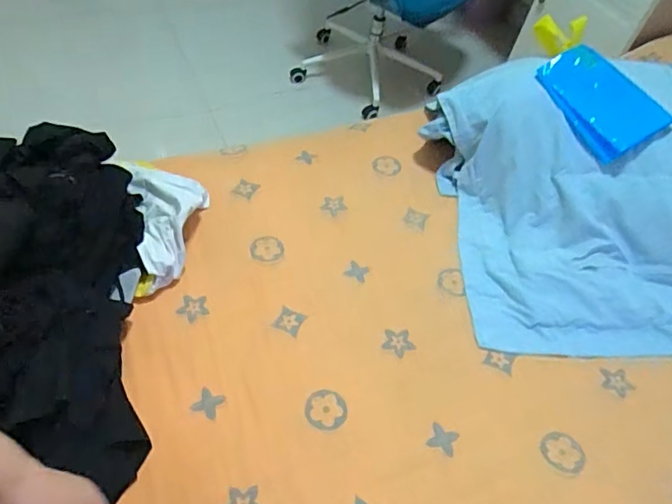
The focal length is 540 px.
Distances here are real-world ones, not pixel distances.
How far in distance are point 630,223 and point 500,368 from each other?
347 millimetres

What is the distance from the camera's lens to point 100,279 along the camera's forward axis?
2.534 ft

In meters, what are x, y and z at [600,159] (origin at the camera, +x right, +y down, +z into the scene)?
(0.451, -0.161, 0.969)

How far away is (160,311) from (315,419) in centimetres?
28.0

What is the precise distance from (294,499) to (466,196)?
62.1 centimetres

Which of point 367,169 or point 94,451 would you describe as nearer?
point 94,451

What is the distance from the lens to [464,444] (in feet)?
2.542

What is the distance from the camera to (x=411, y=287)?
3.005ft

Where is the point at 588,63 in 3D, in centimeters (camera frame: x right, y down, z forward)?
(45.1, -34.0, 100.0)

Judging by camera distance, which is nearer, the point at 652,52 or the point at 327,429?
the point at 327,429

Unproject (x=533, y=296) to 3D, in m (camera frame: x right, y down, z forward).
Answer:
(0.323, 0.071, 0.934)

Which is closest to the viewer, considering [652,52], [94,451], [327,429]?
[94,451]

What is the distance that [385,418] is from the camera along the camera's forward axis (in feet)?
2.589

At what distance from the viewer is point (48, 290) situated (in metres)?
0.721

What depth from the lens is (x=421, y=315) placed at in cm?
88.7

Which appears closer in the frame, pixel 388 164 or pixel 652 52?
pixel 388 164

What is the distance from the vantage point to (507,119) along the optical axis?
3.246 feet

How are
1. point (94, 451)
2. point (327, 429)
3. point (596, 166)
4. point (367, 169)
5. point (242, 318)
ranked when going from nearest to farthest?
point (94, 451), point (327, 429), point (242, 318), point (596, 166), point (367, 169)

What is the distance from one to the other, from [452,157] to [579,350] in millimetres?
418

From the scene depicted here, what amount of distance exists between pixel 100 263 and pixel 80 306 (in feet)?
0.242

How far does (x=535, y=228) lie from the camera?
99.5 centimetres

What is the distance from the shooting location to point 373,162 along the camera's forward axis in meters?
1.093

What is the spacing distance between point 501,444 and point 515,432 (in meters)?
0.031
